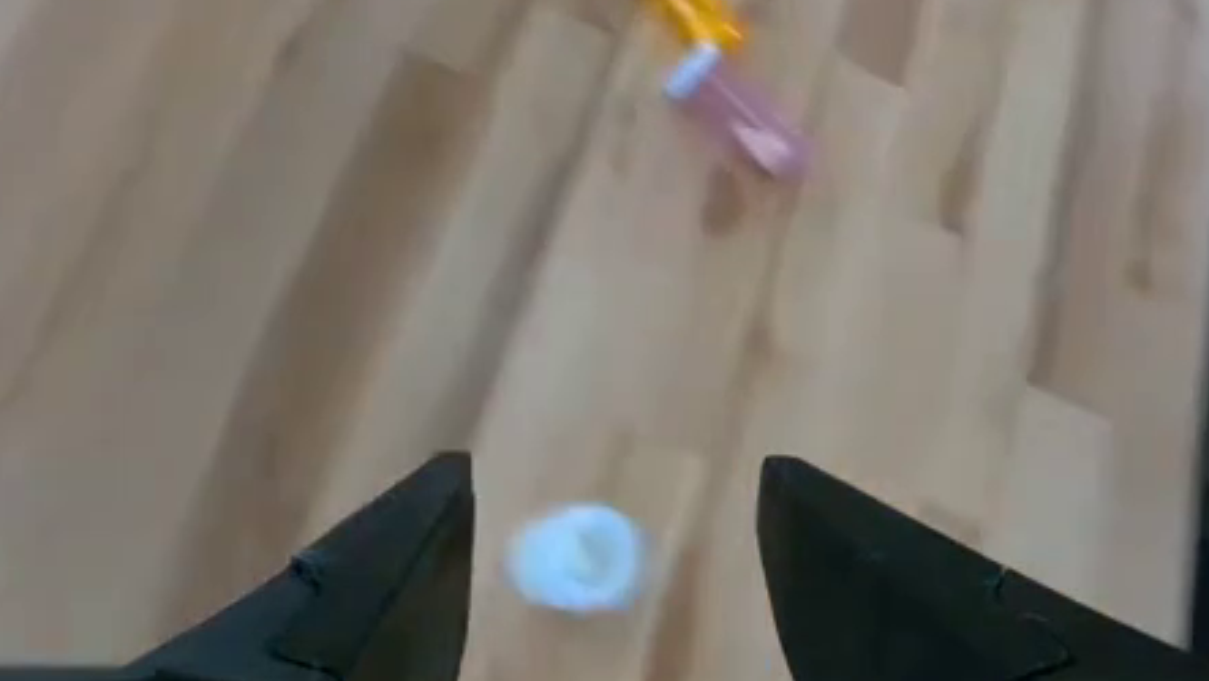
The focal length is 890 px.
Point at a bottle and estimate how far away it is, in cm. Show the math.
Position in the image: (725, 104)
Endpoints: (682, 61), (797, 176)
Apparent size = √((797 - 682)² + (176 - 61)²) = 163 px
Actual size ≈ 7.2 cm
Depth = focal length · actual size / apparent size = 890 · 7.2 / 163 = 39.3 cm
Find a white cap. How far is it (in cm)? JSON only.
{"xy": [581, 546], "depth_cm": 28.7}
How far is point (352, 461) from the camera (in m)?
0.32
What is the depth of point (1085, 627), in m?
0.06
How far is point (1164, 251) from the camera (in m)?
0.43
